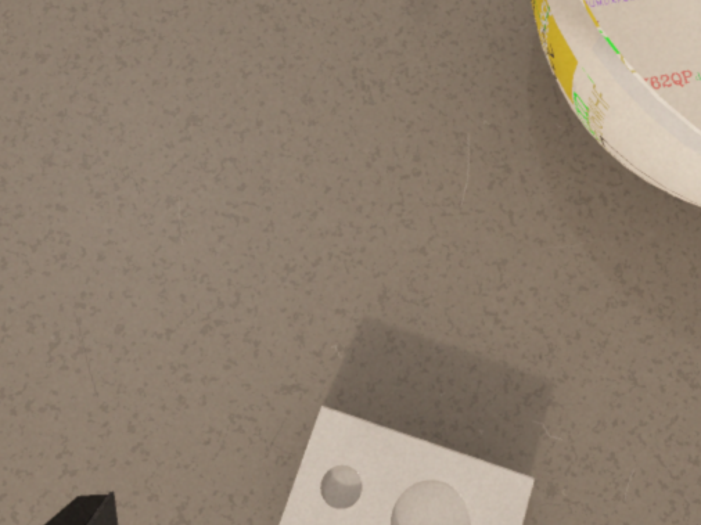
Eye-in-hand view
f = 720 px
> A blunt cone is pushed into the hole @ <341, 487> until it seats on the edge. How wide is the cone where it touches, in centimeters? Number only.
1.2
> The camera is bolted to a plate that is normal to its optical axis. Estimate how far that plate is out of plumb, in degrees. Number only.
76
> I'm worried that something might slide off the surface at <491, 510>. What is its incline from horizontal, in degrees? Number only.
0
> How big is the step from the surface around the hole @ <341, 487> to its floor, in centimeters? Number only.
0.5
